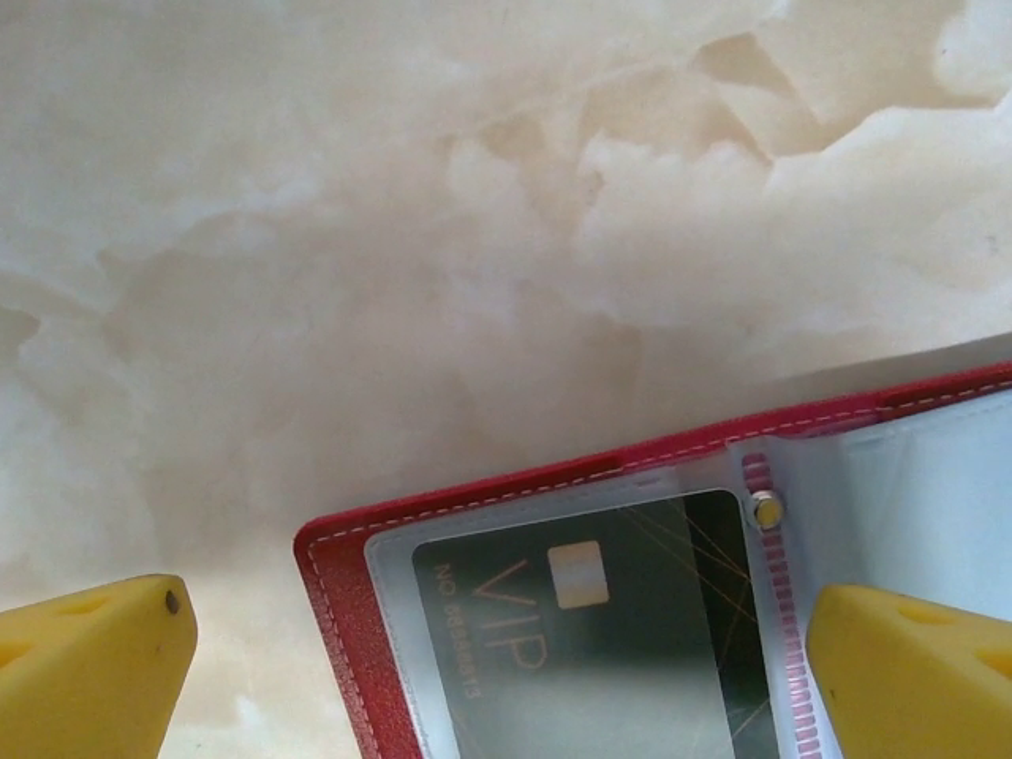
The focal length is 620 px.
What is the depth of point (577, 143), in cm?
10.0
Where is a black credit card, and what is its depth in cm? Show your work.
Pixel: (595, 633)
Edge pixels: (440, 672), (754, 623)
Apparent span = √((754 − 440)² + (672 − 623)²) = 318 px
Actual span ≈ 5.6 cm
Distance from the camera = focal length × actual span / apparent span = 620 × 5.6 / 318 = 10.9 cm
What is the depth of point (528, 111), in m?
0.10
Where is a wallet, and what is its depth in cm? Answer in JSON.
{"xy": [606, 604], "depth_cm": 10.6}
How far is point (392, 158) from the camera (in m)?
0.10
